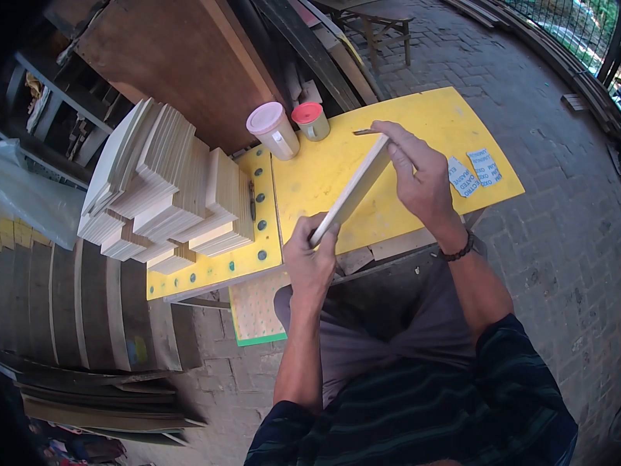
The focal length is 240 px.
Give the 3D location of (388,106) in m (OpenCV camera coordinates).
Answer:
(0.217, -0.367, 0.590)

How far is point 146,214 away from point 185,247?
26.2 centimetres

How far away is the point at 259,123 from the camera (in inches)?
20.47

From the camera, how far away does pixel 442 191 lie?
0.768 ft

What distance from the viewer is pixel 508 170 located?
1.327 feet

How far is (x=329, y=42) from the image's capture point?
456mm

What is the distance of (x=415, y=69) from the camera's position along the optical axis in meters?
1.234

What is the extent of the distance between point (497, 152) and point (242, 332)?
3.565ft

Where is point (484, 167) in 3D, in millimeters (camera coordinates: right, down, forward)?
(404, -156, 436)

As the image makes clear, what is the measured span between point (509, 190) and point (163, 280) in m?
1.032

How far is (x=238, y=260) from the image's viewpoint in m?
0.596

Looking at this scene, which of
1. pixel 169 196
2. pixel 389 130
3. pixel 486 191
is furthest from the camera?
pixel 486 191

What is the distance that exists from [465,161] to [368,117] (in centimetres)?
28.5

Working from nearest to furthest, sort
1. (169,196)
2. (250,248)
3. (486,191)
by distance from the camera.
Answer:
1. (169,196)
2. (486,191)
3. (250,248)

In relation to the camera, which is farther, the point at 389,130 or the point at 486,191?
the point at 486,191

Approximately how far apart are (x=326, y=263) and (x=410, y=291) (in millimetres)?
767

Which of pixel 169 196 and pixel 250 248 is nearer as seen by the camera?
pixel 169 196

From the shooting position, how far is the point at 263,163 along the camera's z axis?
26.56 inches

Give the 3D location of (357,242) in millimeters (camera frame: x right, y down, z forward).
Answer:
(100, 20, 498)

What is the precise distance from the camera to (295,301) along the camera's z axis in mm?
339

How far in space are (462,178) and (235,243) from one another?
56.4 cm

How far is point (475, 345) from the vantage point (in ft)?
0.966

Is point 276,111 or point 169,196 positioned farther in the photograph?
point 276,111
